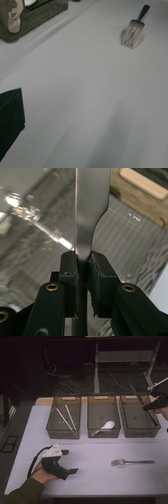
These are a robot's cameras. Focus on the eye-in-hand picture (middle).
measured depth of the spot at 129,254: 10.2 inches
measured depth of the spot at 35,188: 7.5 inches
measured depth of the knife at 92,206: 3.7 inches
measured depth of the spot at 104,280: 3.0 inches
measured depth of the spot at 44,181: 7.8 inches
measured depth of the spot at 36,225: 7.6 inches
